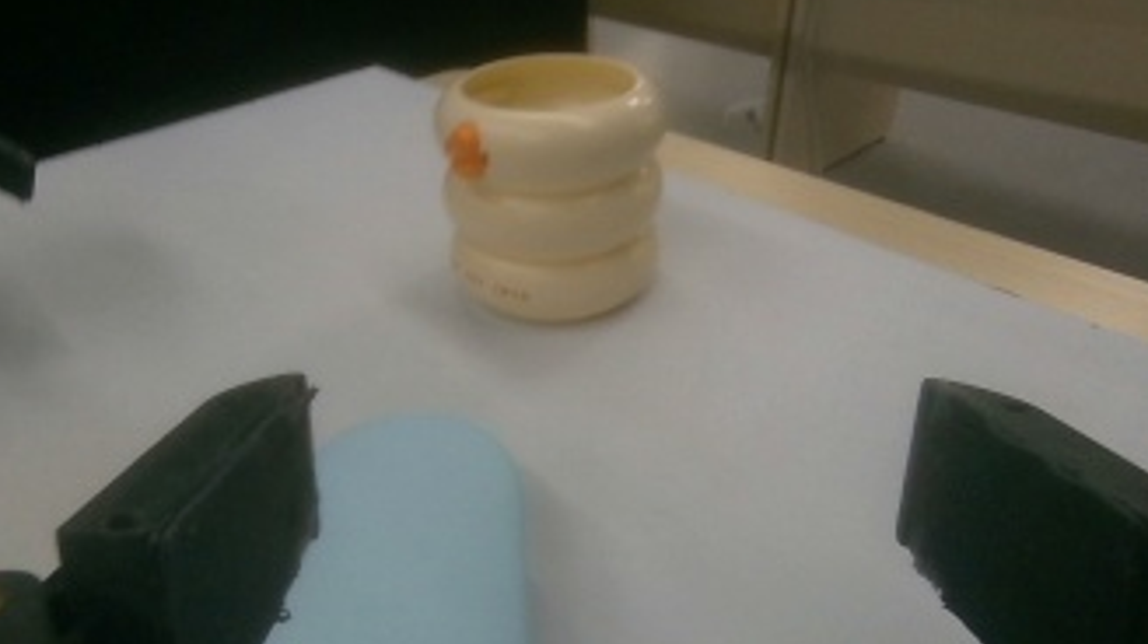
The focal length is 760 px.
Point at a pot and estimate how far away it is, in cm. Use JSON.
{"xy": [551, 180], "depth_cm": 30.9}
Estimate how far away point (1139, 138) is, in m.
1.32
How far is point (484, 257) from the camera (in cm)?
34.5
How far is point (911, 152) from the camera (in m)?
2.09
